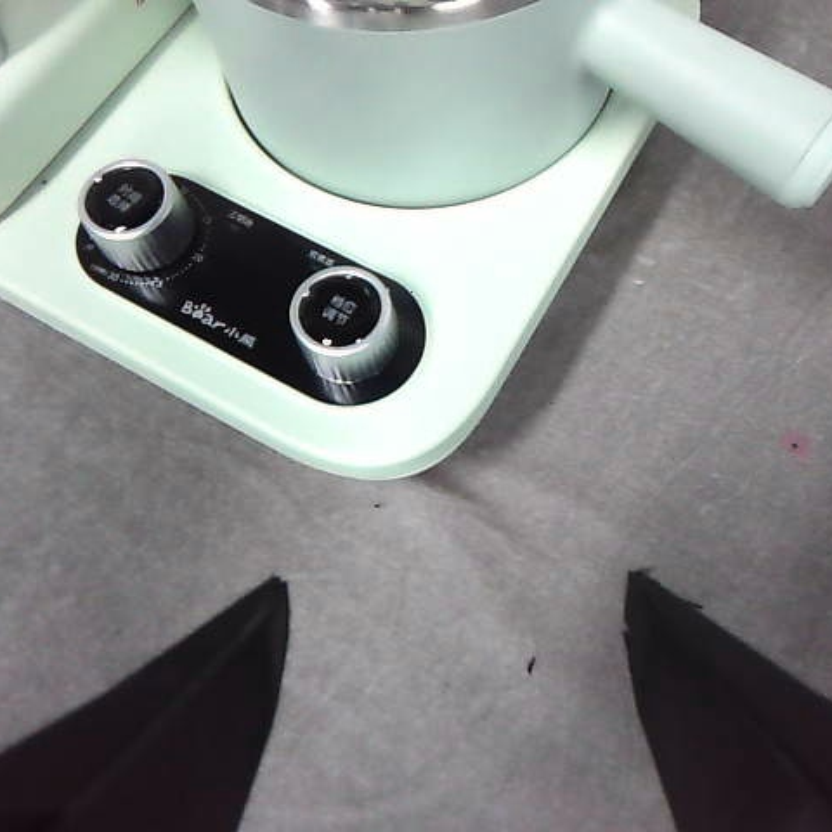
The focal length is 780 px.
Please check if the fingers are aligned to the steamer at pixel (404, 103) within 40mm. No
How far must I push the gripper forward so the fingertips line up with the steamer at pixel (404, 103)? 14.8cm
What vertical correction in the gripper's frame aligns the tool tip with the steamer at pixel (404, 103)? 7.4cm up
